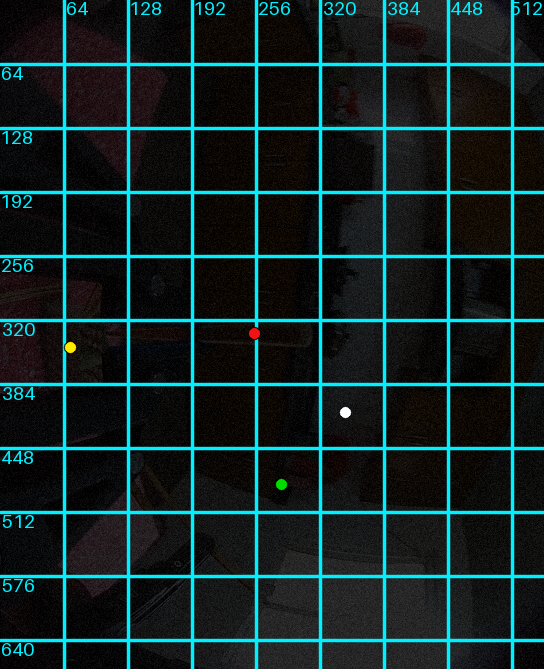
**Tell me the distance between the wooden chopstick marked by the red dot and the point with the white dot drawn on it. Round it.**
2.1 meters

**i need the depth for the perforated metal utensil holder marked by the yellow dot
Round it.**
0.2 meters

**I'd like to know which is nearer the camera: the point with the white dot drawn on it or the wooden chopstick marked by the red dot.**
the wooden chopstick marked by the red dot

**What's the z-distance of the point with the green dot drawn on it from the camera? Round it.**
1.7 meters

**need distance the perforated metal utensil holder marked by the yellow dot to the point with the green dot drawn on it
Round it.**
1.9 meters

